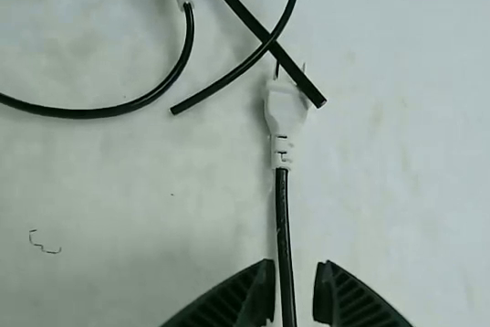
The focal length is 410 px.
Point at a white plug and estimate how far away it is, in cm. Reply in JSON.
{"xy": [285, 102], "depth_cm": 18.0}
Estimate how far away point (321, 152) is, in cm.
18.9
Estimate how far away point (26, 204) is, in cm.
15.1
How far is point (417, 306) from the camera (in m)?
0.178
